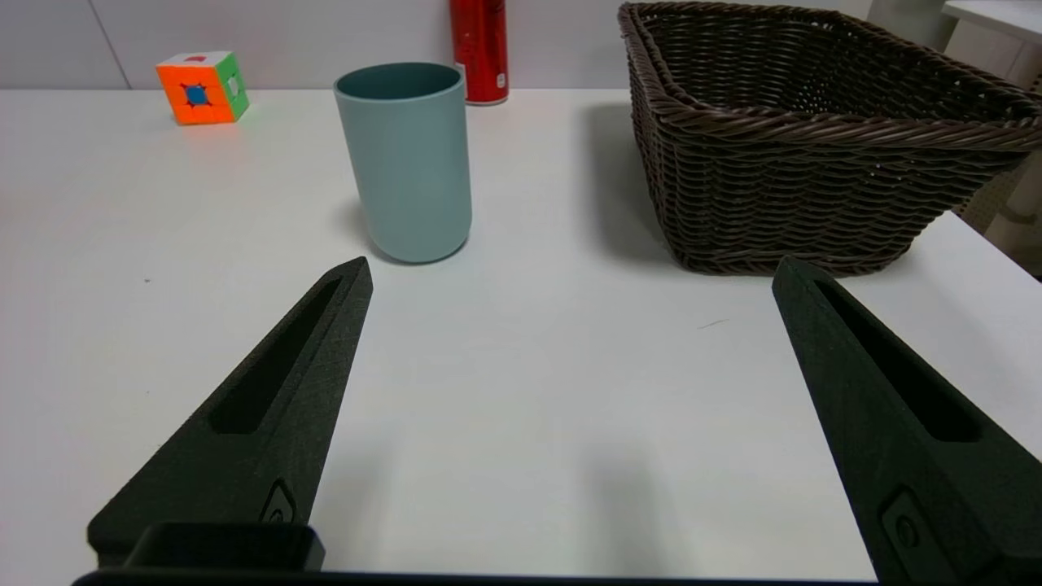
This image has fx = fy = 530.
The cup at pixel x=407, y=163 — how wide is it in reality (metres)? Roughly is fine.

The cup at pixel x=407, y=163: about 0.07 m.

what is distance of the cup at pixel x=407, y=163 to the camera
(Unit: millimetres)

Depth: 287 mm.

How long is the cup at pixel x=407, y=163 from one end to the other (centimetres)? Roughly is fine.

About 12 cm.

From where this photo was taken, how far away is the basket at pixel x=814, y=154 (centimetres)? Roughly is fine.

The camera is 25 cm from the basket at pixel x=814, y=154.

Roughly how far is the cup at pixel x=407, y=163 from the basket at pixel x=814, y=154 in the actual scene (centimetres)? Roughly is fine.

Somewhere around 21 cm.

